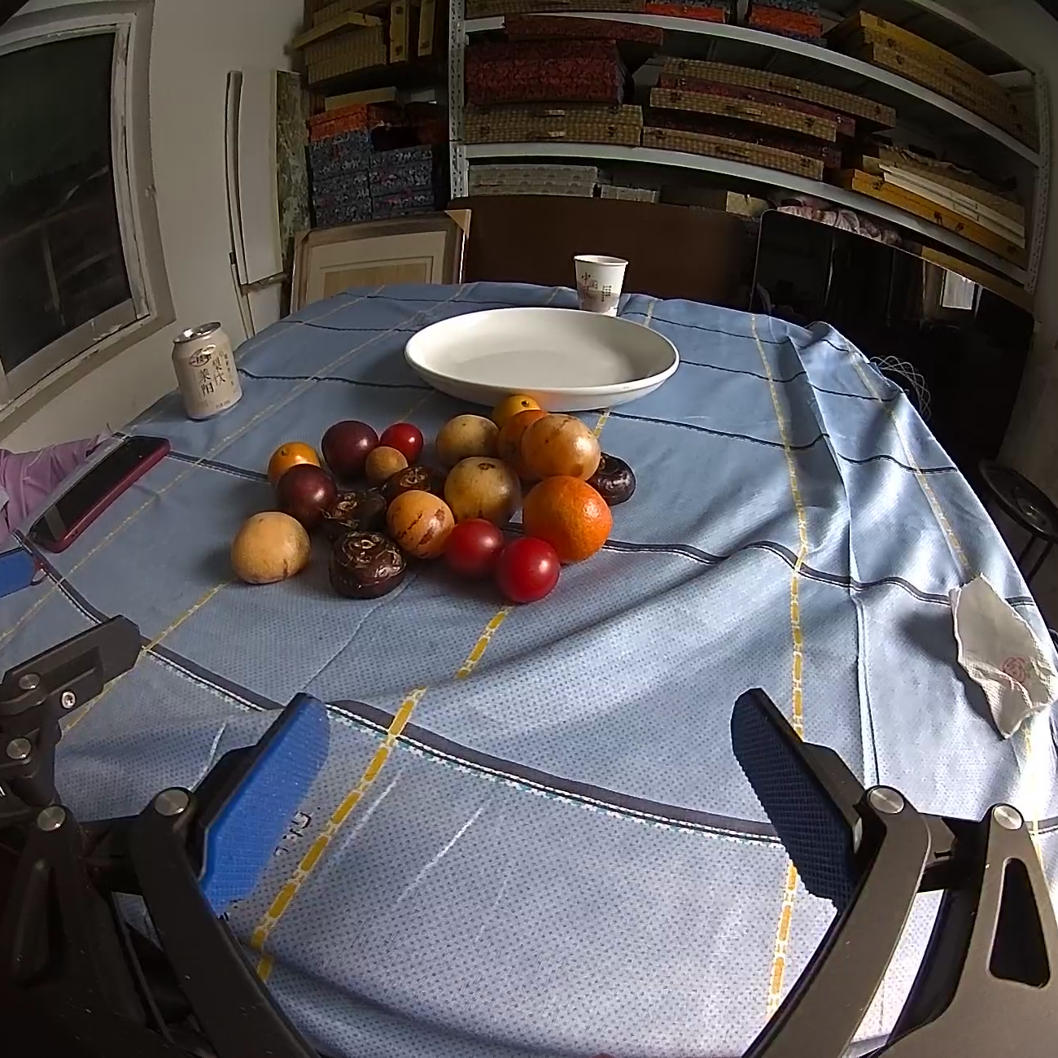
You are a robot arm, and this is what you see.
Would you say the blue cloth @ 531,850 or the white plate @ 577,361 is farther from the camera? The white plate
Exceeds 2 cm in width: the red tomato @ 527,570? True or false? True
Work out how far the paper cup @ 600,277 is from the red tomato @ 527,570. Approx. 52.2 cm
